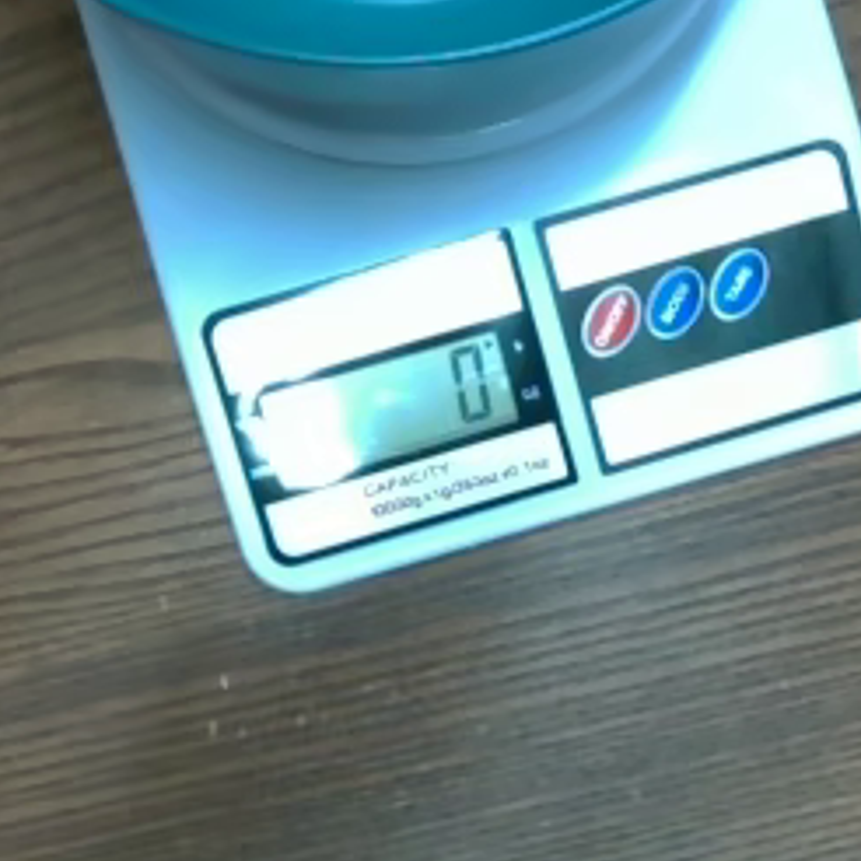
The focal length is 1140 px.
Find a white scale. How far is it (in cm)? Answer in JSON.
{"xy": [509, 337], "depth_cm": 24.2}
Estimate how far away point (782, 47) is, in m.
0.240
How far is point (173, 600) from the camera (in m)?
0.259
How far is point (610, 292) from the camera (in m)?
0.242
